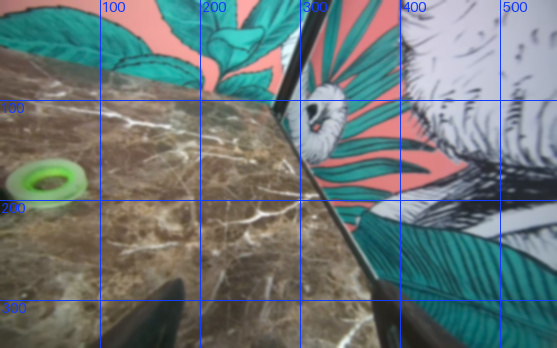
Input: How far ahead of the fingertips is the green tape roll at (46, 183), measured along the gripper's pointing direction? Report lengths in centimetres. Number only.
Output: 11.4
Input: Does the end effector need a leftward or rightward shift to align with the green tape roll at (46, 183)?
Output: left
